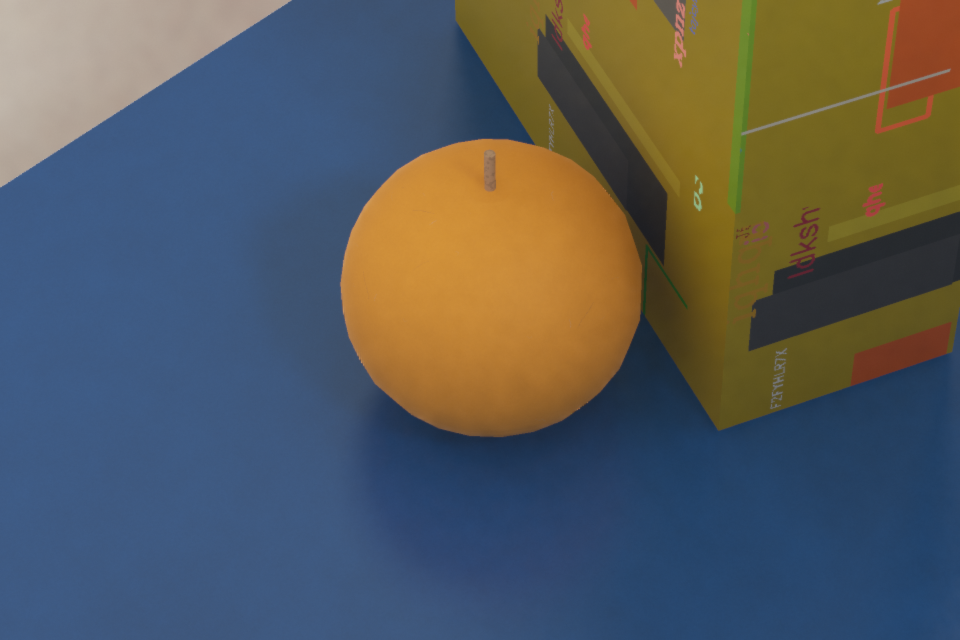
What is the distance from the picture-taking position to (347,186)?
673mm

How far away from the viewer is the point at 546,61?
653 mm

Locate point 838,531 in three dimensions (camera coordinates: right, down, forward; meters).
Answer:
(0.080, 0.047, 0.595)

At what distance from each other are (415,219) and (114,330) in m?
0.10

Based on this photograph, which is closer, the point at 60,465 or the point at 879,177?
the point at 879,177

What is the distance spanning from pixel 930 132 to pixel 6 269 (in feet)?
0.75

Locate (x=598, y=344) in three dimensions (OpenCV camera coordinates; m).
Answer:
(0.026, 0.005, 0.584)

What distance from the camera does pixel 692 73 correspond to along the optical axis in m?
0.56

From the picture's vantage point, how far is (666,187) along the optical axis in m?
0.60

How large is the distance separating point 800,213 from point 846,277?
0.03 meters

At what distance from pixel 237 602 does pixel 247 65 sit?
0.579 feet

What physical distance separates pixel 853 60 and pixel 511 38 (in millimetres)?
146

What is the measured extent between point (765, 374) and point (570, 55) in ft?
0.30

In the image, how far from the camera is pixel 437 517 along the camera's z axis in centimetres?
60.0

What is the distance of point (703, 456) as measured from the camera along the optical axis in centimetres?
61.1

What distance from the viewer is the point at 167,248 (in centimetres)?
65.9

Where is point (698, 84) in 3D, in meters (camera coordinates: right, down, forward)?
(0.046, -0.049, 0.561)

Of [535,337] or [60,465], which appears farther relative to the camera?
[60,465]

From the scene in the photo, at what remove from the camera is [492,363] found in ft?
1.89

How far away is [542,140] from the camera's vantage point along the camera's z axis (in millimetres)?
675
